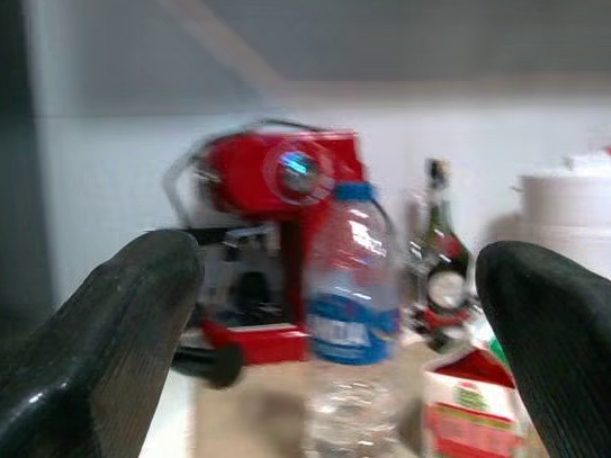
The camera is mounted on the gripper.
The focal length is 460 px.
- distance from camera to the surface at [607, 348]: 63 mm
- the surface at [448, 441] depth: 333 mm
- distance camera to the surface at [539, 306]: 78 mm
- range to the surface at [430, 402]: 338 mm
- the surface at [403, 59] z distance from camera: 813 mm
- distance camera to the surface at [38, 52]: 668 mm
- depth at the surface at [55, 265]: 689 mm
